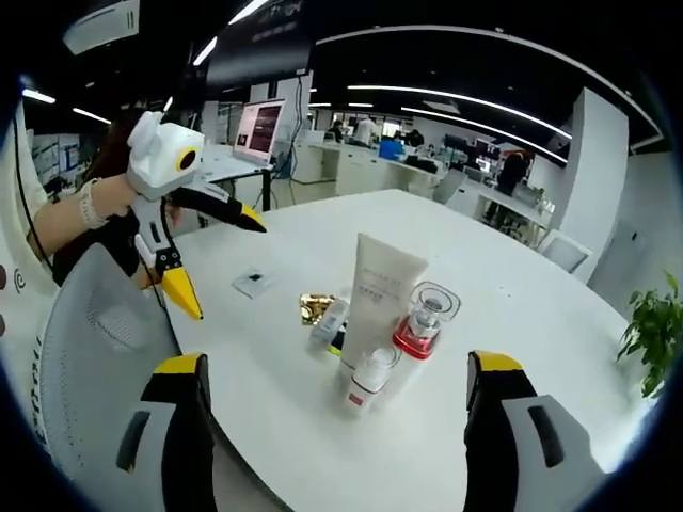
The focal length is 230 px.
Query: Of the small white bottle at (365, 382) and the gold foil sachet at (317, 307), which sits deeper in the scene? Reply in plain English.
Result: Out of the small white bottle at (365, 382) and the gold foil sachet at (317, 307), the one further from the camera is the gold foil sachet.
Query: Give an estimate of the distance between the tall white tube at (376, 292) and the spot at (348, 155). I need it in centimetres. Reply in plain English.
Result: The Euclidean distance from the tall white tube at (376, 292) to the spot at (348, 155) measures 295.4 cm.
Query: Depth reading at the tall white tube at (376, 292) in centimetres? Reply in plain English.
Result: As far as I can tell, the tall white tube at (376, 292) is 18.7 cm from the camera.
Query: Find the depth of the red collar at (412, 345). I need it in centimetres. Reply in plain English.
Result: The red collar at (412, 345) lies at roughly 16.4 cm from the camera.
Query: Please verify whether the lens is less than 40 cm from the spot at (227, 436).
Result: yep
Query: Looking at this photo, is the spot at (478, 102) farther from the camera than the spot at (412, 154)?
Result: yep
